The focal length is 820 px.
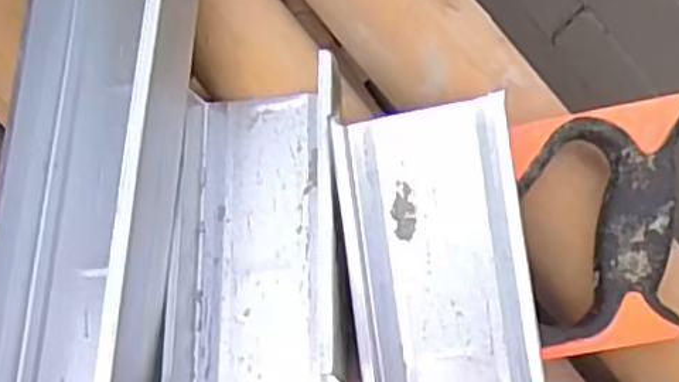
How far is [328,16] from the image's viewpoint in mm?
441

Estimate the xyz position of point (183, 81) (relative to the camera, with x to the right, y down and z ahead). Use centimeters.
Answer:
(-7.2, -5.1, 38.3)

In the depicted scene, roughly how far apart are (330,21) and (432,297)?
16.2cm

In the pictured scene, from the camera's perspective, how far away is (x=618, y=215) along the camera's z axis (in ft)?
1.232

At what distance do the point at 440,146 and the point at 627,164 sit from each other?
8.8 cm

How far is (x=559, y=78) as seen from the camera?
1.218m

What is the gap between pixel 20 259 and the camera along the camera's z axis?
379 millimetres

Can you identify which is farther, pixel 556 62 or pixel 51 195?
pixel 556 62

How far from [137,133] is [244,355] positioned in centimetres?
11.1

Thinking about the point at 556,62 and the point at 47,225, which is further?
the point at 556,62

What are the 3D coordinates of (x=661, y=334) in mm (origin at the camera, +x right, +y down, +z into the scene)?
(149, 66, 370)

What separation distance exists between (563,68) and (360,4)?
2.840 feet

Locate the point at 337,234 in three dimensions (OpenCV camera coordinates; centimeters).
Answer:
(-0.1, 1.9, 35.2)

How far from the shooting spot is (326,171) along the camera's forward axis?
0.360 meters

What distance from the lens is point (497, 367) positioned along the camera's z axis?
372 millimetres

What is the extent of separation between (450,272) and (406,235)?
1.05 inches

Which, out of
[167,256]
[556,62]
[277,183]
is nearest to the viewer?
[167,256]

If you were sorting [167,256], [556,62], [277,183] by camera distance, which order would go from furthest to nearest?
[556,62]
[277,183]
[167,256]

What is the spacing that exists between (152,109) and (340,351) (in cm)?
13.2

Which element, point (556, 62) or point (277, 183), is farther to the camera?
point (556, 62)

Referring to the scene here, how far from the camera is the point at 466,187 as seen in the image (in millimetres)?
382

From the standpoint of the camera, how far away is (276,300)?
15.07 inches

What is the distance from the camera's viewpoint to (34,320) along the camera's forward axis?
0.383 m
